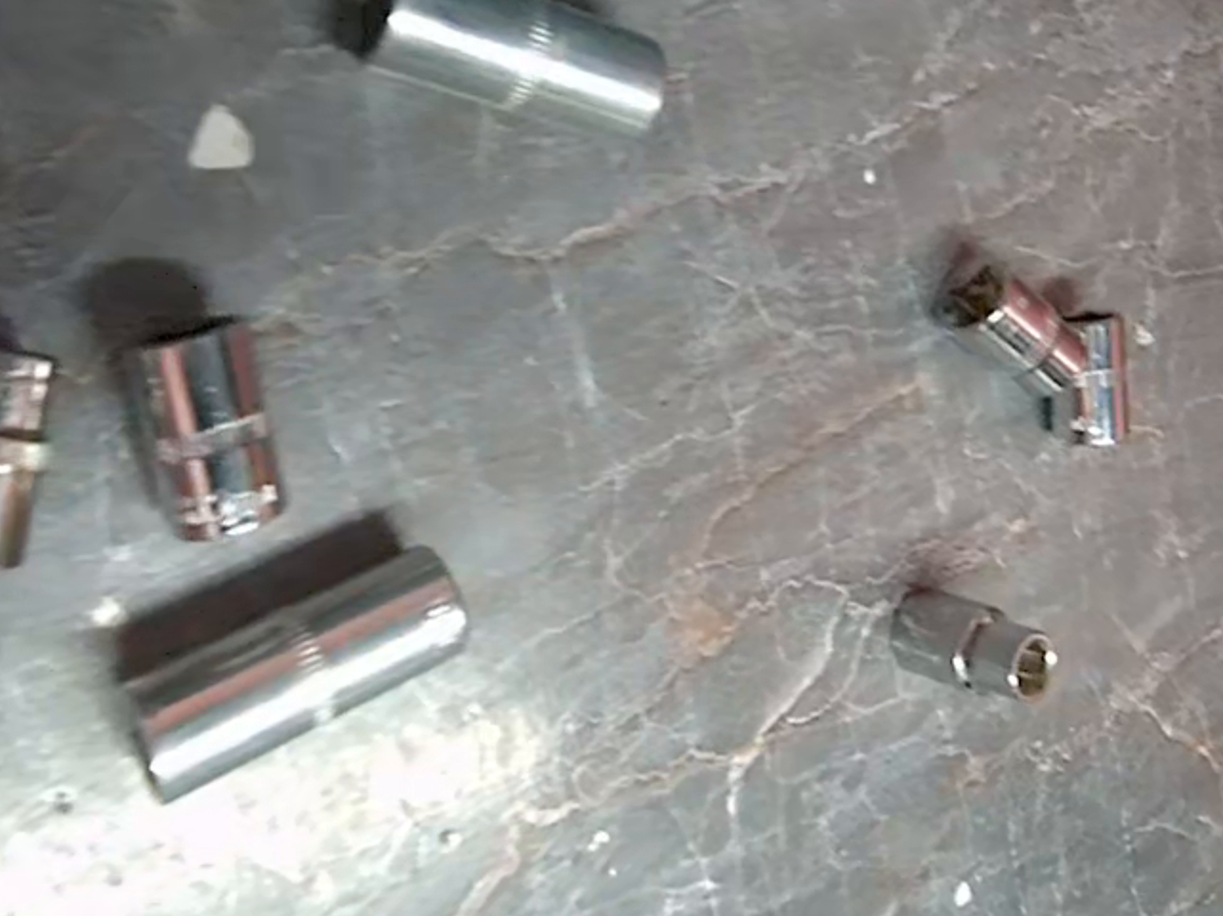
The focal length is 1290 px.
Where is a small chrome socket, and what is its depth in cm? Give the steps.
Position in the image: (964, 640)
Endpoints: (891, 619), (1052, 673)
Size in pixels = √((1052 − 891)² + (673 − 619)²) = 170 px
Real size ≈ 3.2 cm
Distance = focal length × real size ÷ size in pixels = 1290 × 3.2 ÷ 170 = 24.3 cm
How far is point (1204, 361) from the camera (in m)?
0.314
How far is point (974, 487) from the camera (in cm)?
27.3
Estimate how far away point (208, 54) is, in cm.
17.9
